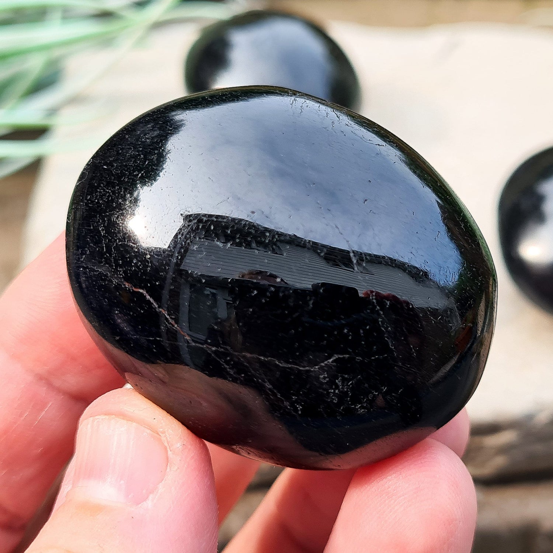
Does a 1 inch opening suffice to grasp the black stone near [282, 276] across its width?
no

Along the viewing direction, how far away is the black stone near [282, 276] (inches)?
5.5 inches

